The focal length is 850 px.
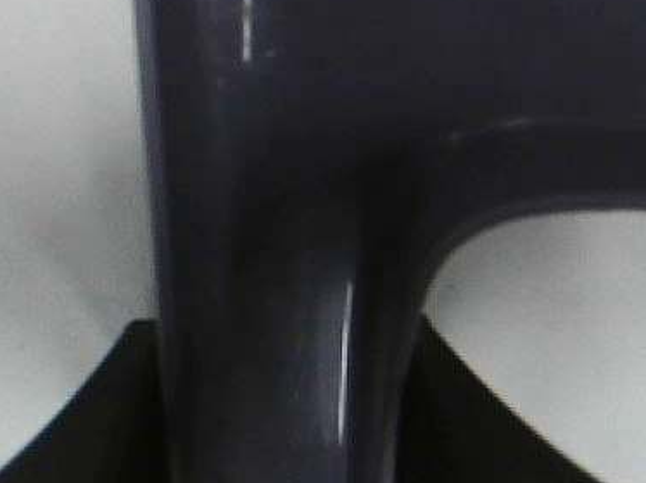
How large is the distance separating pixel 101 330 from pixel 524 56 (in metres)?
0.07

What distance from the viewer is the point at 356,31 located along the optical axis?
0.12 metres

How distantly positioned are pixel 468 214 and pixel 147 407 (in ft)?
0.19

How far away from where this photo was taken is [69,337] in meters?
0.13

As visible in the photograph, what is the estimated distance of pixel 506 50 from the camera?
0.401 feet

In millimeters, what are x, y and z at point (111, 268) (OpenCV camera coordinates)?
(-31, 4, 123)

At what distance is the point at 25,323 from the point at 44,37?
0.04 metres

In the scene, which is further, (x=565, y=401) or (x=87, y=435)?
(x=565, y=401)

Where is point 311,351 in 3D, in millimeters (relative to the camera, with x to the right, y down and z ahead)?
(-2, 18, 141)

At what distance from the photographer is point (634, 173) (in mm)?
128

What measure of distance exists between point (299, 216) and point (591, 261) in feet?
0.14

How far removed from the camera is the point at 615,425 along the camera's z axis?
136 millimetres

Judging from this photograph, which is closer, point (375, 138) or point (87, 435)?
point (87, 435)

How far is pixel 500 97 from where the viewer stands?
0.12 metres

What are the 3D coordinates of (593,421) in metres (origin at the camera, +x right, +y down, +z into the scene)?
(0.041, 0.027, 0.136)

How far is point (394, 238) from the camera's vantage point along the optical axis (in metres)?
0.14

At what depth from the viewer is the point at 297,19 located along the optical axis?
0.390 ft

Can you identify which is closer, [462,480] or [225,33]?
[462,480]

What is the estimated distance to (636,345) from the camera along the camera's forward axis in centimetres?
13.0

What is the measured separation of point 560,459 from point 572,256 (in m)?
0.04

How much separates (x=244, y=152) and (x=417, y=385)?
0.05 meters
